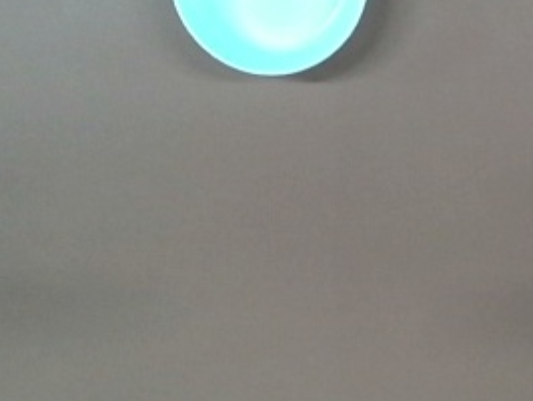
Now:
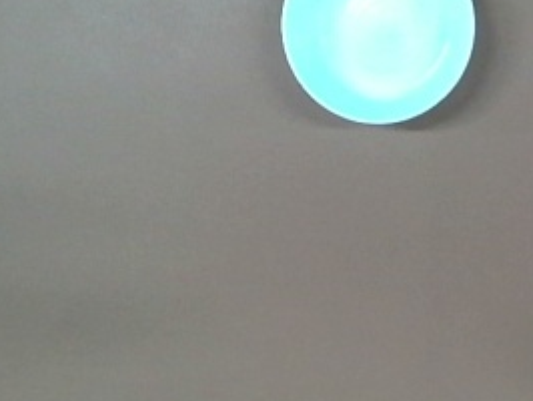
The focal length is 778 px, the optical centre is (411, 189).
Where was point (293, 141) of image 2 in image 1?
[189, 95]
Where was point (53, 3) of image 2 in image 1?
out of view
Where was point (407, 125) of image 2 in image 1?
[305, 76]
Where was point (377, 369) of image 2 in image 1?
[286, 325]
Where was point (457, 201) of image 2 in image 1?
[360, 152]
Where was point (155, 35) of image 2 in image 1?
out of view
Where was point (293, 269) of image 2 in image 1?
[195, 227]
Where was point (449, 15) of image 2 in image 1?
out of view
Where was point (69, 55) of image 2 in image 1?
out of view
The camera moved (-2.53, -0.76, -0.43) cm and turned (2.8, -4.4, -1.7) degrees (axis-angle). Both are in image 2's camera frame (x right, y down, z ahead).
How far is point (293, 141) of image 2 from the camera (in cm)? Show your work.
Match in image 1: (189, 95)
Lens distortion: small
Corrected for the turn = (189, 95) rotated by (-2.8, 4.4, 1.7) degrees = (255, 129)
Parallax in x = 255 − 293 = -38 px
Pixels from centre = 255 − 411 = -156 px
Depth = (focal length × move right − pixels from centre × move ahead) / parallax = (778 × (-2.53) − (-156) × (-0.43)) / (-38) = (-1968.34 − 67.08) / (-38) = -2035.42 / (-38) = 53.6 cm
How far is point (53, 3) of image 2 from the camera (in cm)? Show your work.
Match in image 1: out of view, so can't triangulate
Depth ≈ 53.5 cm
